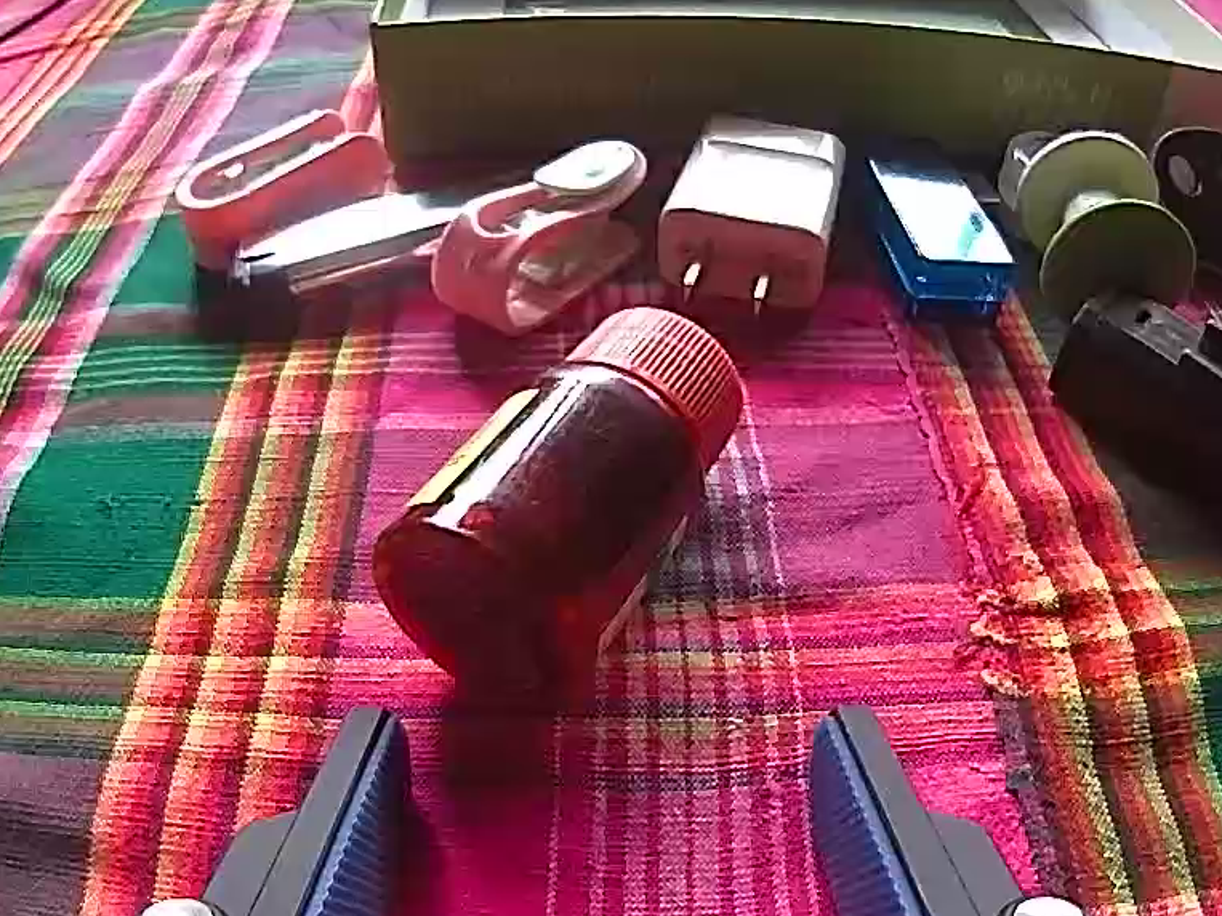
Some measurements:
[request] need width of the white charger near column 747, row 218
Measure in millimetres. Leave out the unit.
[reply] 32
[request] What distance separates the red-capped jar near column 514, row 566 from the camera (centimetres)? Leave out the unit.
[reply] 11.6
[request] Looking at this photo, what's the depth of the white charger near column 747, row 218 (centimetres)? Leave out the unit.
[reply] 18.1
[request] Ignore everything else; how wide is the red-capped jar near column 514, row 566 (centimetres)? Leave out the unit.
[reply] 2.9
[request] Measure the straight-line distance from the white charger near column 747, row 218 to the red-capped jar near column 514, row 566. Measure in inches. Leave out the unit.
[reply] 3.8
